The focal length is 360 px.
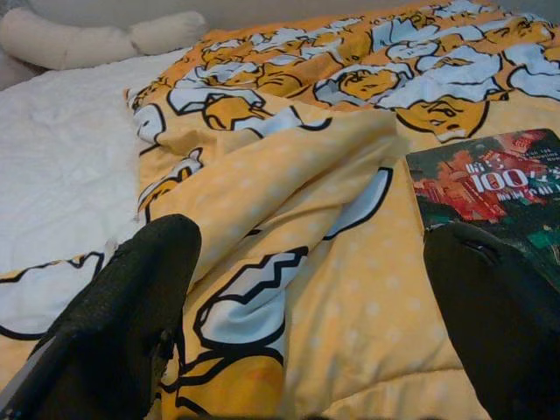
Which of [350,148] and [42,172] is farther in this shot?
[42,172]

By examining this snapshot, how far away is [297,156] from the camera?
33.3 cm

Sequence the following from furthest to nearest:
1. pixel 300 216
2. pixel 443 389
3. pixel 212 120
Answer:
pixel 212 120 → pixel 300 216 → pixel 443 389

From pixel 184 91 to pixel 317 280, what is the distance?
37.7 cm

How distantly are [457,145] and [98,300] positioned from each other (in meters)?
0.398

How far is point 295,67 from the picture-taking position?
27.45 inches

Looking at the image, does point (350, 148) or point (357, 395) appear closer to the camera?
point (357, 395)

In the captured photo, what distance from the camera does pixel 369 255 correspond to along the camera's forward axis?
0.308m

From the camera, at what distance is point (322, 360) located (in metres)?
0.257

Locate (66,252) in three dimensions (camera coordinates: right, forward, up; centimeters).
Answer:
(-24.8, 40.6, -4.8)

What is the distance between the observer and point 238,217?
0.975 feet

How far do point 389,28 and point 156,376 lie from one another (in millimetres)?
937

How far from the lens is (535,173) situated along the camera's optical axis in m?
0.327

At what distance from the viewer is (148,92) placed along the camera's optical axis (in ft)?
2.335

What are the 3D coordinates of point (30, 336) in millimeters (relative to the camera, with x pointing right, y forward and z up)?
(-219, 307, -109)

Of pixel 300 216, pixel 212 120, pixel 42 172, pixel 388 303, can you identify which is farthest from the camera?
pixel 42 172

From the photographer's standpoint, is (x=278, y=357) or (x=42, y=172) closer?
(x=278, y=357)

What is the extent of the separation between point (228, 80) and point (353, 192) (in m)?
0.576

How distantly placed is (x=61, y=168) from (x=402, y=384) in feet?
2.017

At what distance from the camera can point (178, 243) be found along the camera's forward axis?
0.287 ft

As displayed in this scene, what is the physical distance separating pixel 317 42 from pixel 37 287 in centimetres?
85.8

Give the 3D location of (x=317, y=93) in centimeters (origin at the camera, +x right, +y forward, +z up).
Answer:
(5.8, 62.3, 20.4)

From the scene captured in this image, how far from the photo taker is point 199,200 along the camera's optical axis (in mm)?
320
